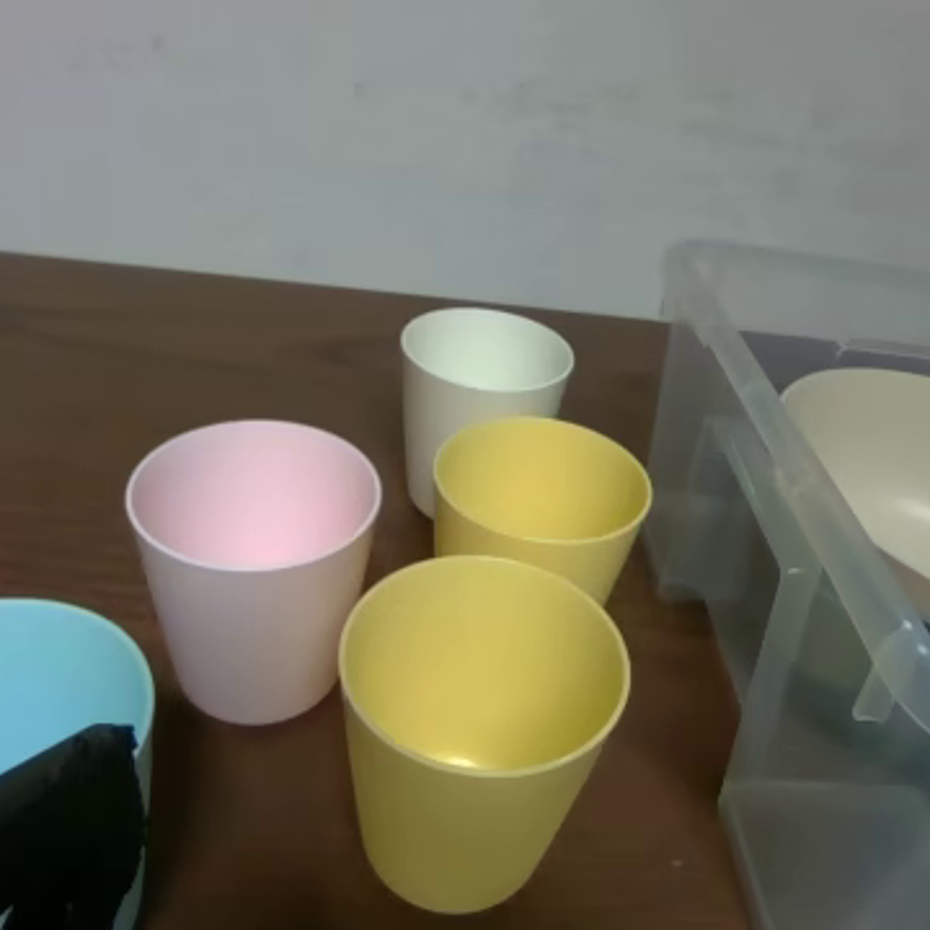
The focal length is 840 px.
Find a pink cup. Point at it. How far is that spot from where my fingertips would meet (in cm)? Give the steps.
Where the fingertips would meet: pixel (517, 764), depth ≈ 9.5 cm
Pink cup: pixel (251, 499), depth ≈ 29.5 cm
Ahead = object depth - fingertip depth = 29.5 - 9.5 = 20.0 cm
Right of the fingertips ≈ -9.6 cm
Down from the fingertips ≈ -2.2 cm
Straight-line distance = √(ahead² + right² + down²) = √(20.0² + (-9.6)² + (-2.2)²) = 22.3 cm
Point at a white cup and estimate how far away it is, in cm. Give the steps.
Pixel: (486, 360)
Opposite edges: (407, 413), (556, 407)
Apparent size = √((556 - 407)² + (413 - 407)²) = 149 px
Physical size ≈ 6.5 cm
Depth = focal length × physical size / apparent size = 840 × 6.5 / 149 = 36.6 cm
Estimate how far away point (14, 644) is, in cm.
21.0
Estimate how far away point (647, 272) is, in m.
0.612
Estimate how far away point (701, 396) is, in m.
0.305
